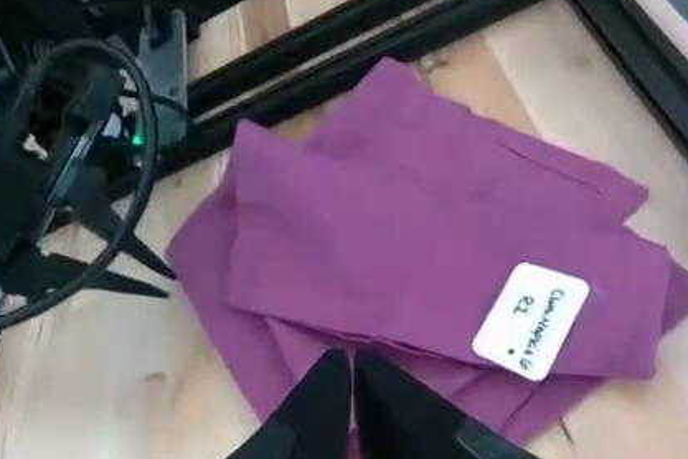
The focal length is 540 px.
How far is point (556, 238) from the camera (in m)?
0.269
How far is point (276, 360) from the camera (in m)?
0.304
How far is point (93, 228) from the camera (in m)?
0.293
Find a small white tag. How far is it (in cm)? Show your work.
Position in the image: (527, 327)
Edges: (506, 367), (554, 271)
Apparent size = √((554 − 506)² + (367 − 271)²) = 107 px
True size ≈ 5.2 cm
Depth = focal length × true size / apparent size = 540 × 5.2 / 107 = 26.2 cm
